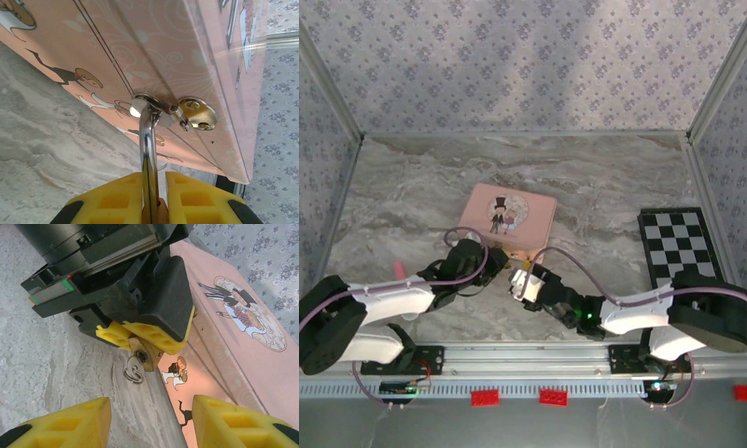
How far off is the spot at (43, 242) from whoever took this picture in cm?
7.5 cm

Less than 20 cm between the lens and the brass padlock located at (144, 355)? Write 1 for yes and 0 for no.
1

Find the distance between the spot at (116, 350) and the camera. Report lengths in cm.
20.9 cm

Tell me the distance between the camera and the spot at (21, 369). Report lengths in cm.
15.4 cm

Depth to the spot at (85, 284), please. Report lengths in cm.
8.6 cm

